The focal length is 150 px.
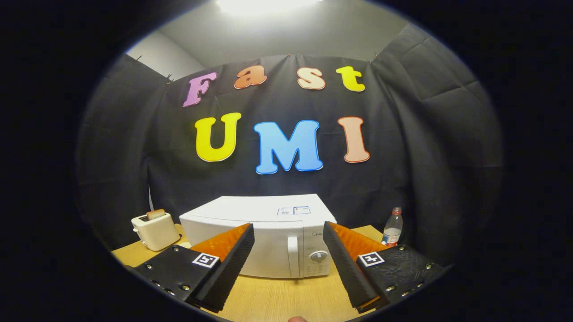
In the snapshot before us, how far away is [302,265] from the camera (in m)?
0.266

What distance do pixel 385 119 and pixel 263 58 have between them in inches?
40.18

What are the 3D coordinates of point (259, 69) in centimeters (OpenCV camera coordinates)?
(-22.3, -79.5, 81.2)

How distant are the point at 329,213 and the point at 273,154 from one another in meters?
0.495

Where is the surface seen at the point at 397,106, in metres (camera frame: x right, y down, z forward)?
(0.626, -0.410, 0.623)

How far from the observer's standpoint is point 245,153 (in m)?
0.737

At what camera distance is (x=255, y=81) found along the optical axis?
2.626ft

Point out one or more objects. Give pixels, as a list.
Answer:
- wooden tabletop (277,297)

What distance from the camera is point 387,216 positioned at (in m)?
0.661

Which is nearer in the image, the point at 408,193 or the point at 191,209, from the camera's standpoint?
the point at 408,193

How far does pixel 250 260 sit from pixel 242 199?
256 millimetres

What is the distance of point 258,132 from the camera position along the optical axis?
74.3 centimetres

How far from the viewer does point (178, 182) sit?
0.708m

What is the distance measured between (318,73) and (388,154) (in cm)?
74.8

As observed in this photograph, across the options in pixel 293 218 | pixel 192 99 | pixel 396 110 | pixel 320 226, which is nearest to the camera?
pixel 320 226

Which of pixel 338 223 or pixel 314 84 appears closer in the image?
pixel 338 223

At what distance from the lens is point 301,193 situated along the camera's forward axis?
2.354ft

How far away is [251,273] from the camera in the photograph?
0.285 m
